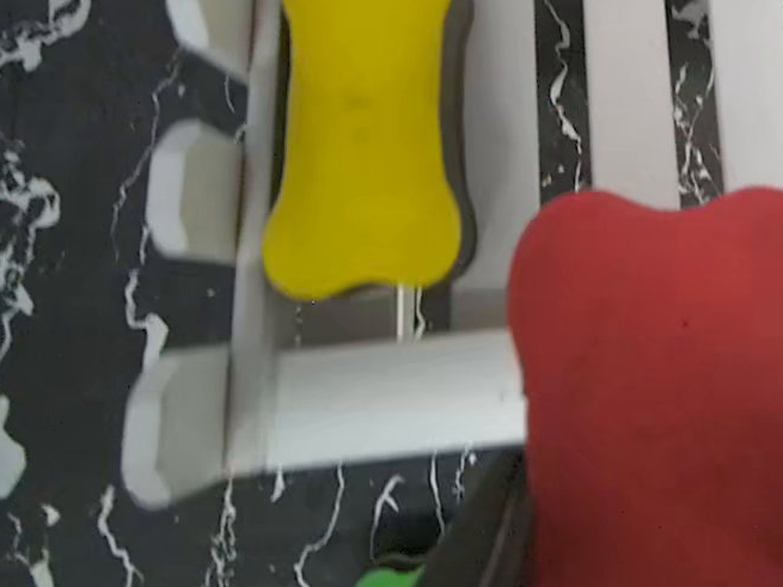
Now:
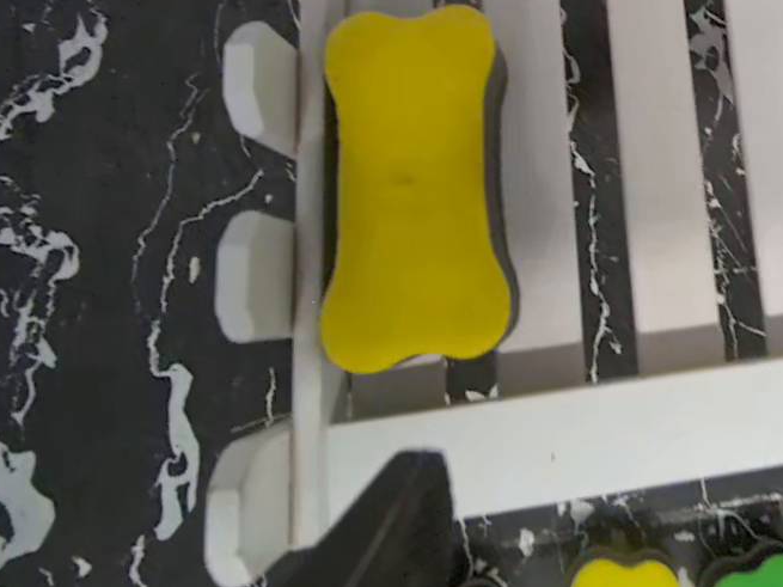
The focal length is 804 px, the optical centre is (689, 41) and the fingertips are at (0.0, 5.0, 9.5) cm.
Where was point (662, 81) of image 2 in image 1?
[634, 36]
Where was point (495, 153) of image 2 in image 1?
[456, 85]
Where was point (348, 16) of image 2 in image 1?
out of view
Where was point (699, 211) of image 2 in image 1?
[670, 167]
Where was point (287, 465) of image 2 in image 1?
[223, 386]
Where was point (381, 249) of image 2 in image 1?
[330, 172]
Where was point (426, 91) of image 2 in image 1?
[382, 15]
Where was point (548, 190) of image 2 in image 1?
[511, 129]
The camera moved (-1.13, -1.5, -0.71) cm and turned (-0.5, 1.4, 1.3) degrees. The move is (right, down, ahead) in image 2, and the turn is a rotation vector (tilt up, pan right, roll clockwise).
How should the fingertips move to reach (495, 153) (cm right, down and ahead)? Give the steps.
Same point in image 1: (456, 85)
Lens distortion: small
Corrected for the turn = (456, 85) rotated by (0.5, -1.4, -1.3) degrees = (436, 84)
Shift in y = 84 - 153 = -69 px
Pixels from centre = 84 - 41 = 43 px
Depth = (focal length * move down - pixels from centre * move ahead) / shift = (804 * (-1.5) - 43 * (-0.71)) / (-69) = (-1206 - (-30.53)) / (-69) = -1175.47 / (-69) = 17.0 cm
Right of the camera ~ -4.1 cm
Down from the camera ~ 2.2 cm
From the fingertips = (right, down, depth) - fingertips = (-4.1, 2.2, 17.0) - (0.0, 5.0, 9.5) = (-4.1, -2.8, 7.5) cm
Between the fingers? no
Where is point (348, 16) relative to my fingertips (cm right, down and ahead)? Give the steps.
Same point in image 1: out of view, so can't triangulate
Estimated depth ~ 19.8 cm
Right of the camera = (x - centre x) * depth / focal length = (348 - 689) * 19.8 / 804 = -8.4 cm
Down from the camera = (y - centre y) * depth / focal length = (16 - 41) * 19.8 / 804 = -0.6 cm
From the fingertips = (right, down, depth) - fingertips = (-8.4, -0.6, 19.8) - (0.0, 5.0, 9.5) = (-8.4, -5.6, 10.3) cm
Between the fingers? no
